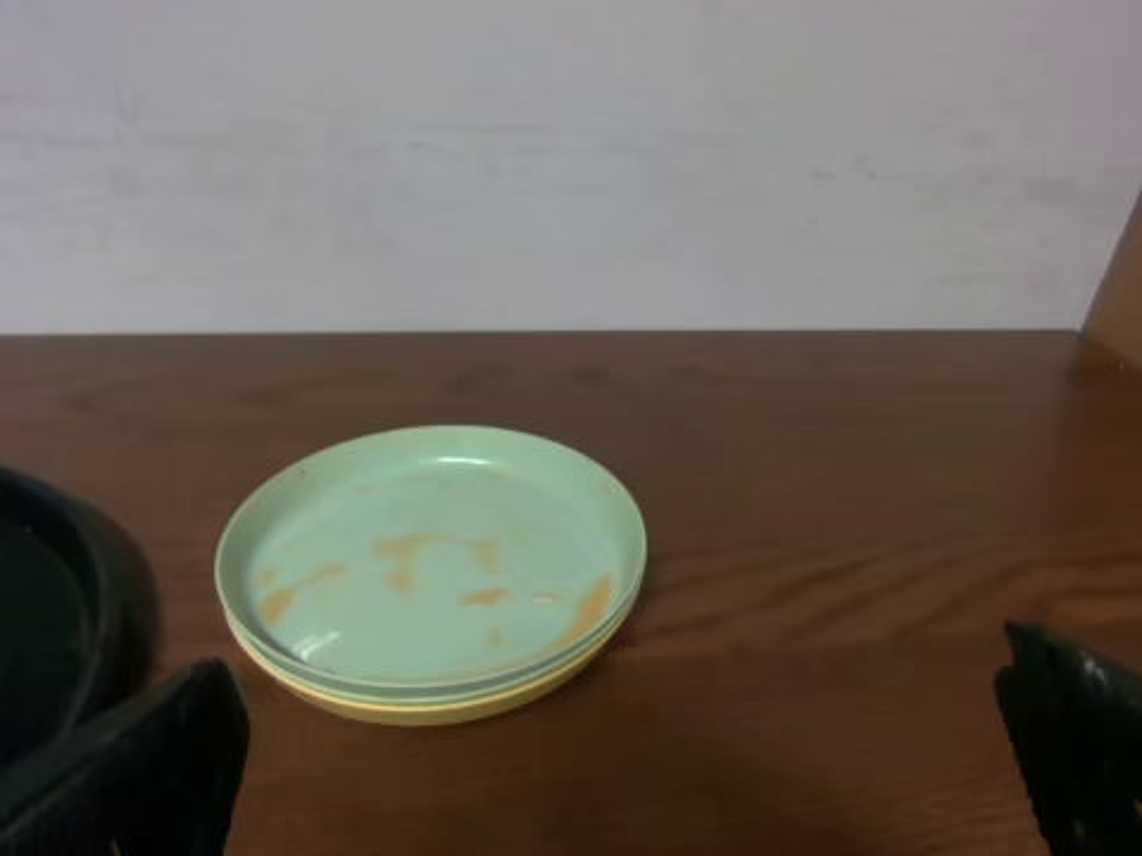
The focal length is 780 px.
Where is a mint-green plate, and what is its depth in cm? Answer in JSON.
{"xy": [431, 555], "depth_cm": 35.6}
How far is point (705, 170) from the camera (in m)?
0.575
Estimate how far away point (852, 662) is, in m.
0.333
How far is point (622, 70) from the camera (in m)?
0.532
